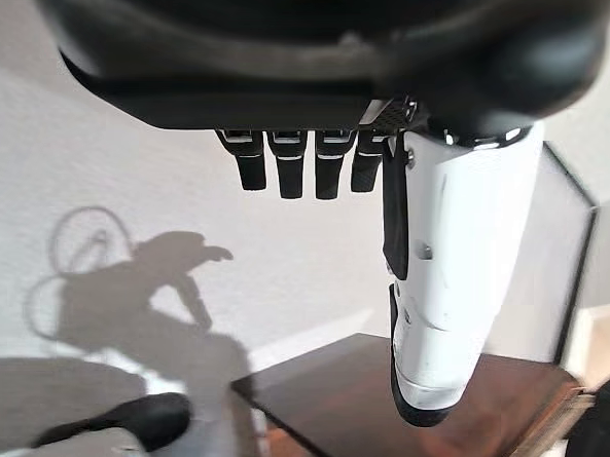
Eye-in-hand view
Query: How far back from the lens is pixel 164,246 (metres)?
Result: It's roughly 0.490 metres from the lens.
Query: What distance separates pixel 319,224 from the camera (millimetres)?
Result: About 638 millimetres.
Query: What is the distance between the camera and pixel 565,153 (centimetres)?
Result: Estimated at 136.1 centimetres.
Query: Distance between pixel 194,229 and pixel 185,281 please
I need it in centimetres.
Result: Around 7.9 centimetres.
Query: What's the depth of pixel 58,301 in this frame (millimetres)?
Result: Roughly 421 millimetres.
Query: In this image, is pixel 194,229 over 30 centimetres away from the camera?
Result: Yes.
